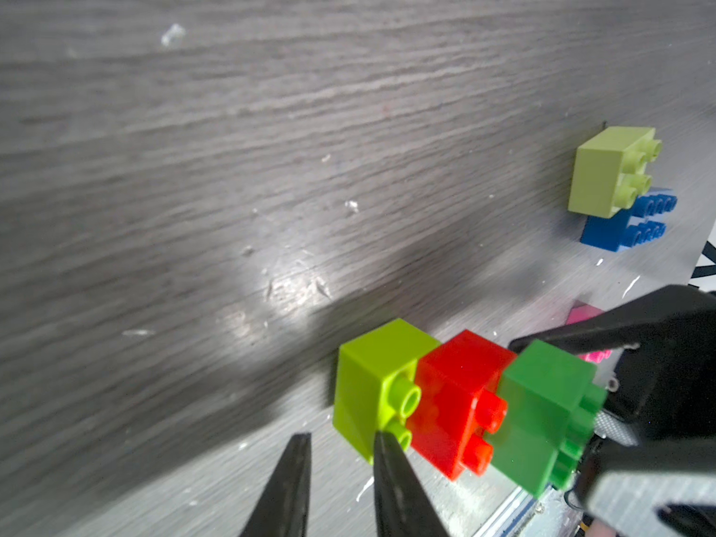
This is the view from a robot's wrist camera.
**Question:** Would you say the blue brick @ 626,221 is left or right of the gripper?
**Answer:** Should be right.

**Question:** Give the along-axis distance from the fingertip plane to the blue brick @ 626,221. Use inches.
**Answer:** 3.9 inches from the fingertips.

